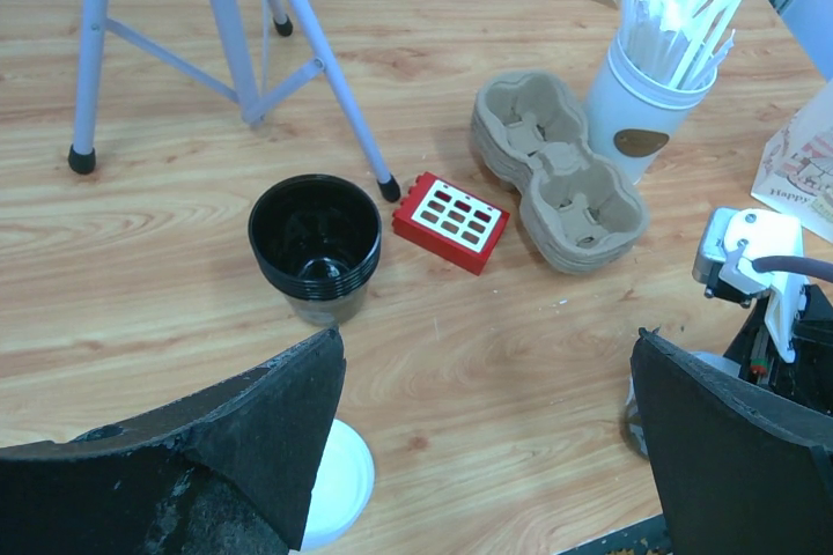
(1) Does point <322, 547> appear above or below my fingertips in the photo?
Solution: below
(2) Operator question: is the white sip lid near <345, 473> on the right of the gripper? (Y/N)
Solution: N
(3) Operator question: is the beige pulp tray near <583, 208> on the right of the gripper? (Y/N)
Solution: Y
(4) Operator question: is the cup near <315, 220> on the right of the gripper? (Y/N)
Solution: N
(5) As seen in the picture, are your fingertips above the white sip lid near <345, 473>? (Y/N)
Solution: Y
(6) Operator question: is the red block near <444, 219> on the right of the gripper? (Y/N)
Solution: N
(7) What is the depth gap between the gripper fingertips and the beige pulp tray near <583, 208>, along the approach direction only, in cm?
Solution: 30 cm
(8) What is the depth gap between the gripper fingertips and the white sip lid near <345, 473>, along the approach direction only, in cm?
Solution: 4 cm
